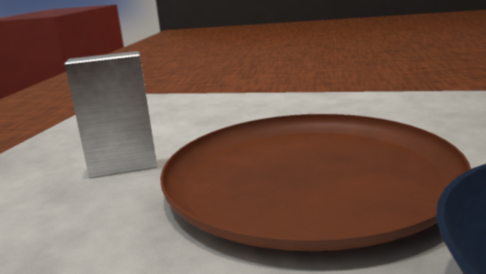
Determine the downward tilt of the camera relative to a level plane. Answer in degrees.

20°

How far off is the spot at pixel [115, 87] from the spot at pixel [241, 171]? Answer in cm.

10.8 centimetres

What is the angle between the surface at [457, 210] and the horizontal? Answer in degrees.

59°

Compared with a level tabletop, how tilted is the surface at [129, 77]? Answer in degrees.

90°

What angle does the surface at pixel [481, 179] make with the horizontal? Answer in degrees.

62°

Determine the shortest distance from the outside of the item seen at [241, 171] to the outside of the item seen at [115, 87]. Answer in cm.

2.1 centimetres

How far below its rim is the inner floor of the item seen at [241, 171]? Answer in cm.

1.2 centimetres

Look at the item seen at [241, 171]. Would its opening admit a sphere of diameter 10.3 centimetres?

Yes

